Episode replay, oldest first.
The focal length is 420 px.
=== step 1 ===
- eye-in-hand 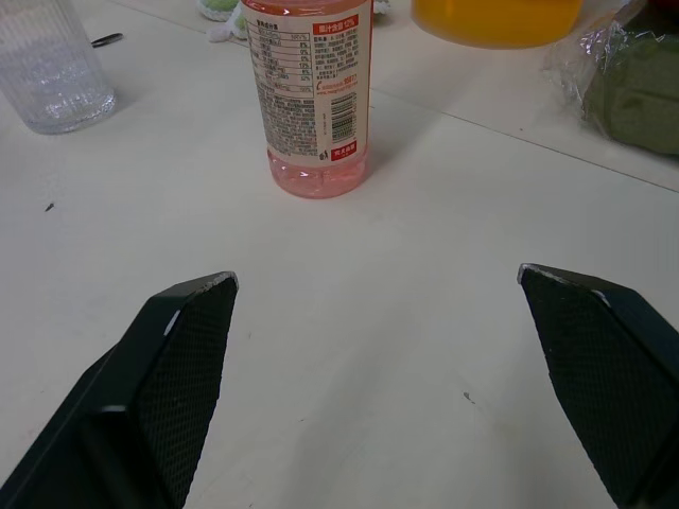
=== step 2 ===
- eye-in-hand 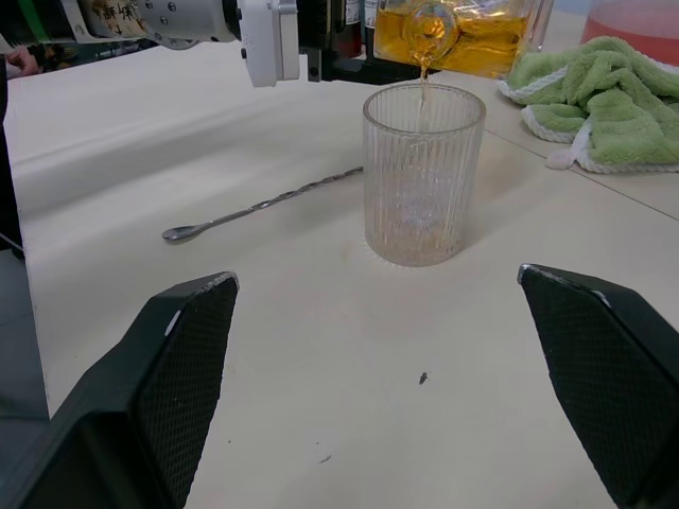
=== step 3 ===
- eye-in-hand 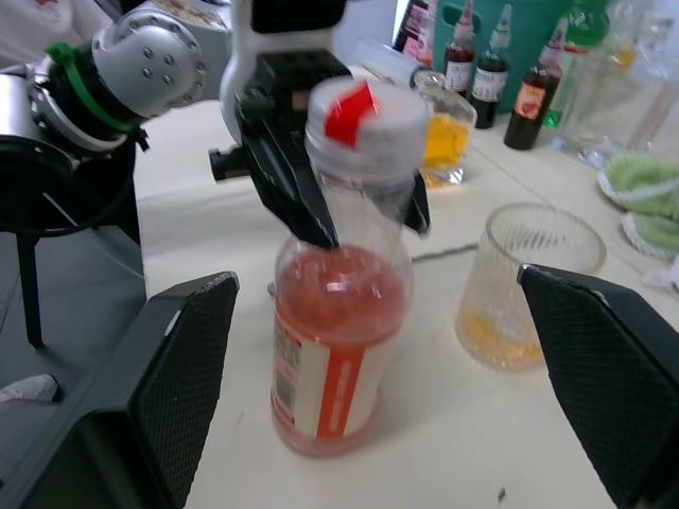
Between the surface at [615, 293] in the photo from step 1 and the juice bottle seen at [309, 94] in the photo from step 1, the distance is 16.7 centimeters.
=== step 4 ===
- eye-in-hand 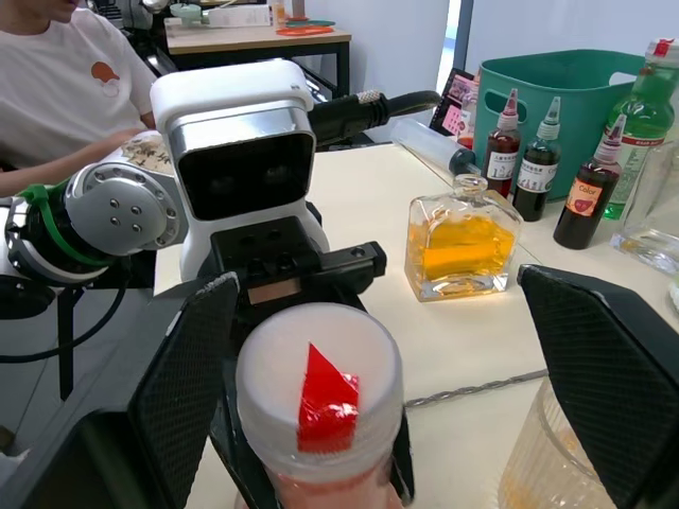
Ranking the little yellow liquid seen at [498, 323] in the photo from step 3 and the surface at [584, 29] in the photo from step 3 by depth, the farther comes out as the surface at [584, 29] in the photo from step 3.
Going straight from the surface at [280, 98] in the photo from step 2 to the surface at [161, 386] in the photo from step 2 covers 45.7 centimeters.
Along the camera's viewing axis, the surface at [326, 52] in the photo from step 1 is 18.9 centimeters out.
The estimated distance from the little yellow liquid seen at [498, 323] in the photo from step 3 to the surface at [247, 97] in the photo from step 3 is 19.5 centimeters.
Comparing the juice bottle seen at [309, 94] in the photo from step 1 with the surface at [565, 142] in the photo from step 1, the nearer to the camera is the juice bottle seen at [309, 94] in the photo from step 1.
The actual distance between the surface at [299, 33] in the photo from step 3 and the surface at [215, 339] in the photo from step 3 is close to 15.1 centimeters.
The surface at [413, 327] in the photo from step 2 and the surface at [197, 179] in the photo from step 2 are 23.2 centimeters apart.
